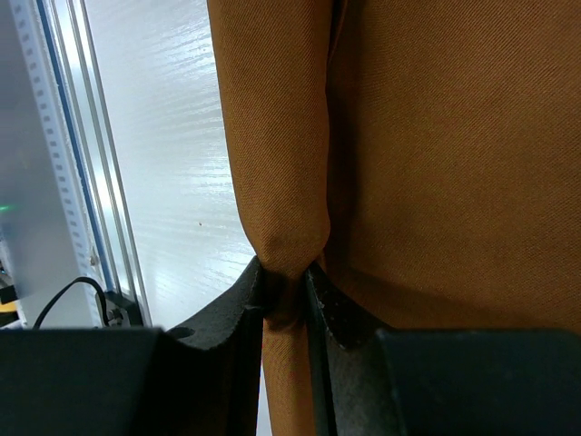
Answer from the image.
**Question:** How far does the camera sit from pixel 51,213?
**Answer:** 36.8 cm

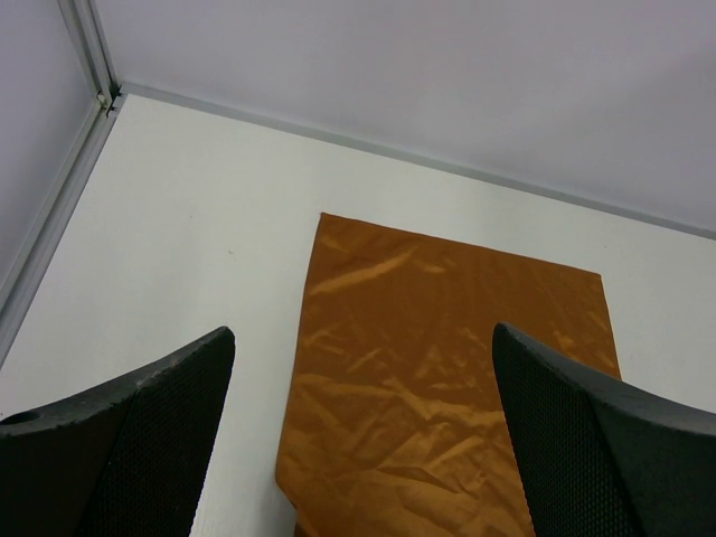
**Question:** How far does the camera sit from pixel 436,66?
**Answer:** 61.1 cm

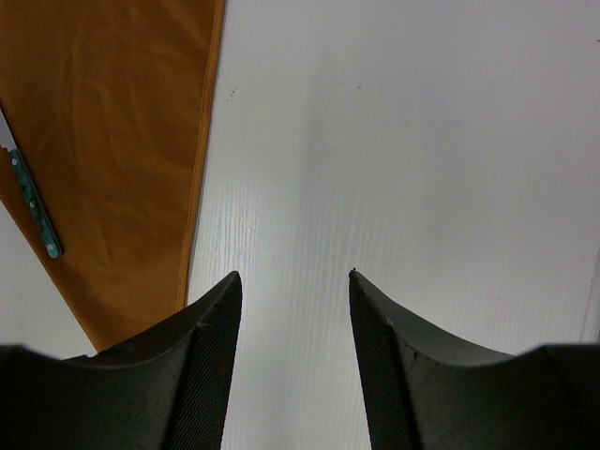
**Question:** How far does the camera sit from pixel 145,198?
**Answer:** 33.3 cm

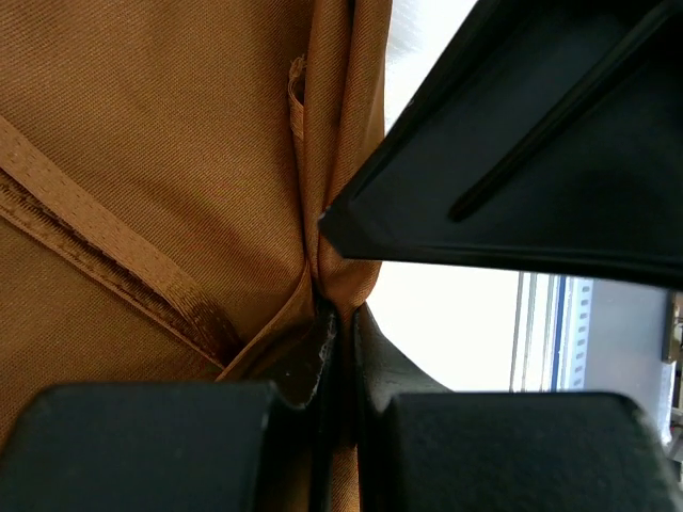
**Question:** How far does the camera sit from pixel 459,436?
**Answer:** 3.2 cm

